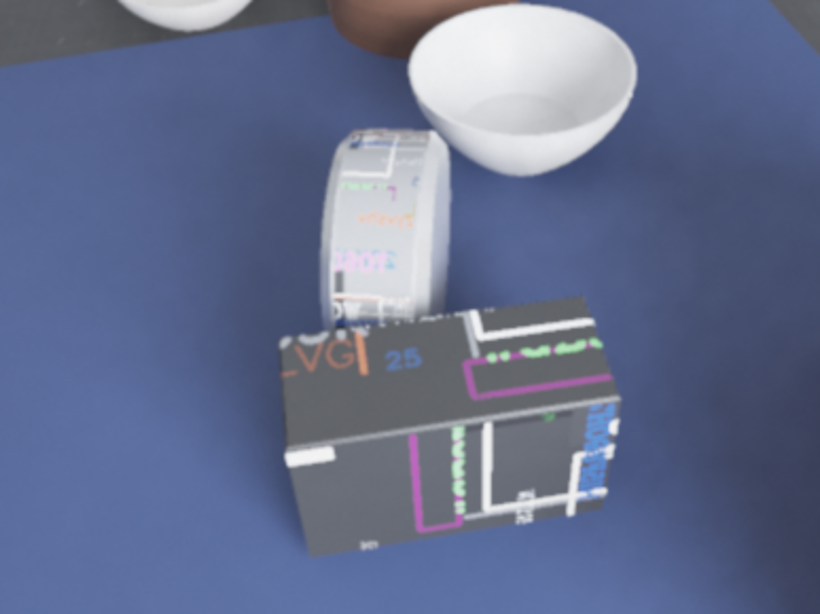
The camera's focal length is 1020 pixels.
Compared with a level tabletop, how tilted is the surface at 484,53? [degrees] 60
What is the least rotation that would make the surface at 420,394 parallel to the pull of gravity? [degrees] 90
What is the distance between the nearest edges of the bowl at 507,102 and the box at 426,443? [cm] 10.1
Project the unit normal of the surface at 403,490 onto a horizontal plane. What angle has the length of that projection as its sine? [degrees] 90
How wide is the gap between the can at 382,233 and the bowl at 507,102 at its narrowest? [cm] 2.9
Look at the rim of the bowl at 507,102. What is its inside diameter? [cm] 9.4
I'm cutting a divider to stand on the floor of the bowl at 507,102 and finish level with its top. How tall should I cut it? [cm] 3.5
